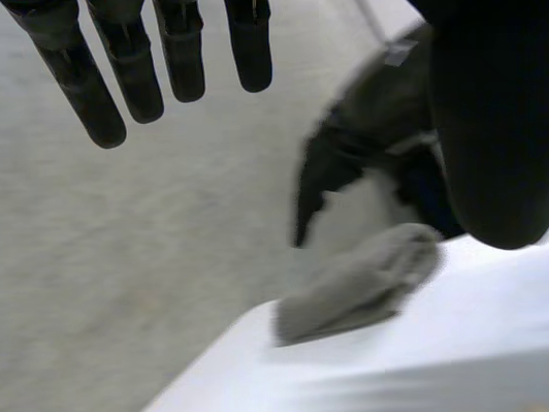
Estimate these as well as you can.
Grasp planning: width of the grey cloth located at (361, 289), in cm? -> 9.2cm
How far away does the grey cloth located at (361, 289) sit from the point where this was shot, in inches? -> 18.5in
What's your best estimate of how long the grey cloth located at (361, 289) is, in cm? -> 25.5cm
